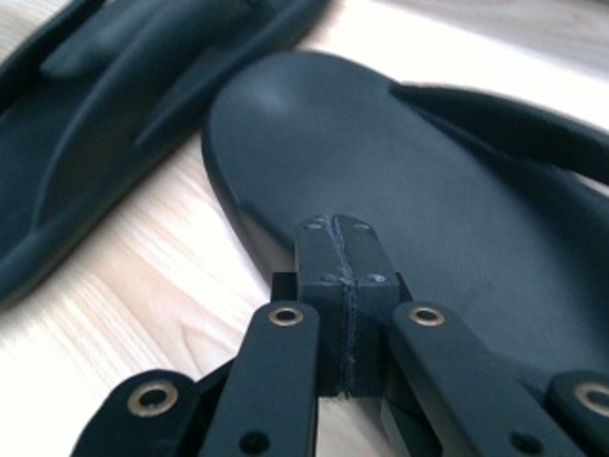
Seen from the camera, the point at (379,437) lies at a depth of 14 cm.
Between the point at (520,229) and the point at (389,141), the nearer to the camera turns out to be the point at (520,229).
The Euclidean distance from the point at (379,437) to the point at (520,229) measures 9 cm.
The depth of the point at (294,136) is 18 cm.
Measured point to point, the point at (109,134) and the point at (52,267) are 7 cm apart.
